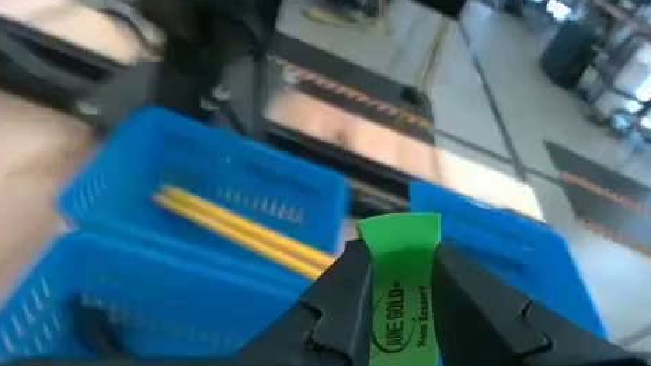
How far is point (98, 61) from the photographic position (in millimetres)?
415

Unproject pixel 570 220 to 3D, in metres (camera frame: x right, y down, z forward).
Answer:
(1.339, 0.207, 2.383)

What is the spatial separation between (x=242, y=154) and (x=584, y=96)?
488.0 cm

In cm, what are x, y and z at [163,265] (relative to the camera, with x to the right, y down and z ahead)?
(-8.0, 4.1, 23.5)

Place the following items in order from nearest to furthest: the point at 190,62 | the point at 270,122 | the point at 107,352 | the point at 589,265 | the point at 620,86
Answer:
the point at 107,352 < the point at 190,62 < the point at 270,122 < the point at 589,265 < the point at 620,86

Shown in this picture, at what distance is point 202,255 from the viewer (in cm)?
24.2

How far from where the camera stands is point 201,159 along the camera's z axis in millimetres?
343

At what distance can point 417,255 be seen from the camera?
10.4cm

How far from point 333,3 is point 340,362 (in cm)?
375.8

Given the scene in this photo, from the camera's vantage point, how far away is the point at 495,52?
14.751 ft

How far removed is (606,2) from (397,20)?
2254mm

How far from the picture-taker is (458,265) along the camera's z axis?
3.58 inches

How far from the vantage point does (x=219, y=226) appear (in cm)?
30.2

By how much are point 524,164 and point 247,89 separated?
2.63 meters

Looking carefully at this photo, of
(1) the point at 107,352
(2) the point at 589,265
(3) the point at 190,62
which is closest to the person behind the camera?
(1) the point at 107,352

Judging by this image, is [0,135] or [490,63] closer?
[0,135]

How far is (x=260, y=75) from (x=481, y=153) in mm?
2382

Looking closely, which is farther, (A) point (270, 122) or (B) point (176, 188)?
(A) point (270, 122)

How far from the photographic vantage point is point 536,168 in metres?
2.73

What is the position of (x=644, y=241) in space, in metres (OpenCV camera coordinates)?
(1.870, 0.346, 2.509)

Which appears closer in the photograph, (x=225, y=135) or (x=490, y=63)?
(x=225, y=135)

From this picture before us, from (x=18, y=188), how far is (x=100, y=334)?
132mm

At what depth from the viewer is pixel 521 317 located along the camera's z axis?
0.07 meters
